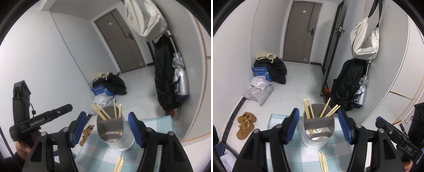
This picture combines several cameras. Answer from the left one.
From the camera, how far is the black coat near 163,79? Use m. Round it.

about 0.34 m

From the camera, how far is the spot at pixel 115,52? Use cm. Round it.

about 233 cm

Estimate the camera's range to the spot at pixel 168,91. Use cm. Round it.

about 35 cm

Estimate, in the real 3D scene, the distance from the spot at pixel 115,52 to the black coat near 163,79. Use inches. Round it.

about 90 in

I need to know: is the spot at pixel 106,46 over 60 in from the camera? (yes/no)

yes

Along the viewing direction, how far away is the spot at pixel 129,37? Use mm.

about 1862 mm

